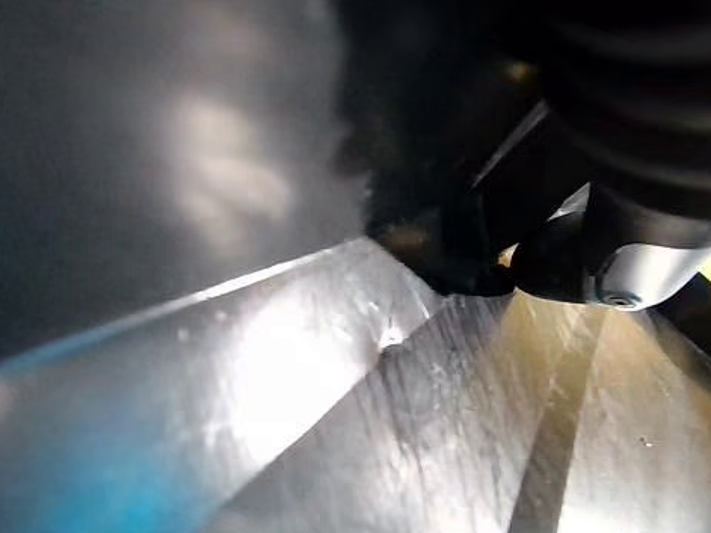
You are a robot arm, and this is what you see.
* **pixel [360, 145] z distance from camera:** 0.056 metres
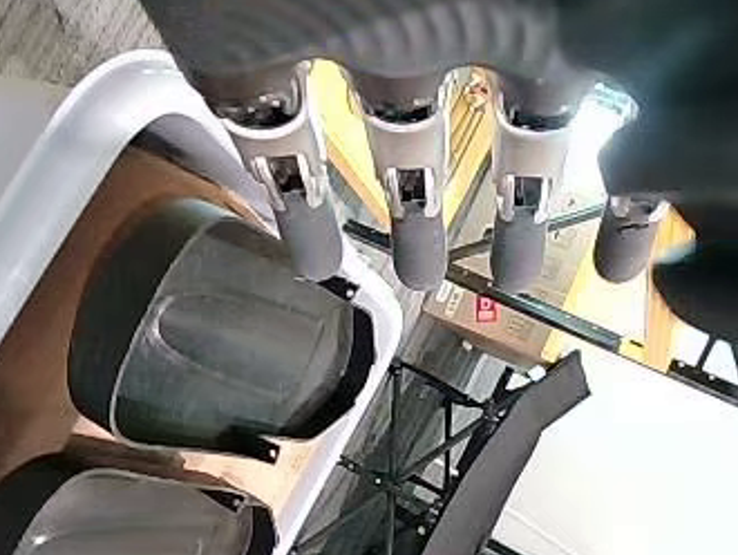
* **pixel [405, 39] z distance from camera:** 0.086 metres
